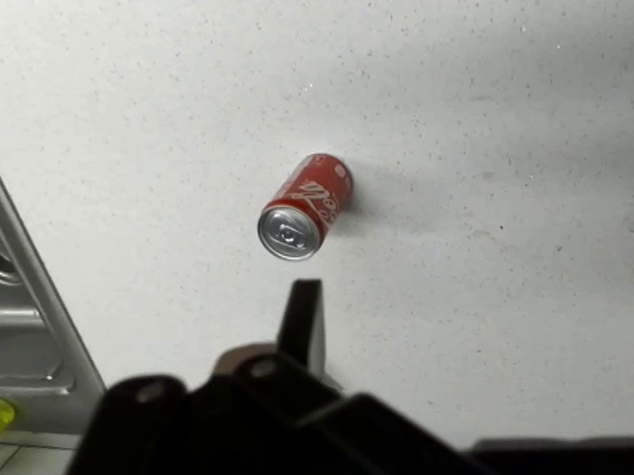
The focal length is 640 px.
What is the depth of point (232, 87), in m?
0.587
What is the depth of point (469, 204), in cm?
58.8
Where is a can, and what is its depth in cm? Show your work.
Pixel: (309, 202)
Edges: (278, 189), (333, 223)
Size in the image = √((333 - 278)² + (223 - 189)²) = 65 px
Real size ≈ 5.3 cm
Distance from the camera = focal length · real size / size in the image = 640 · 5.3 / 65 = 52.2 cm
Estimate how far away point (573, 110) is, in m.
0.522
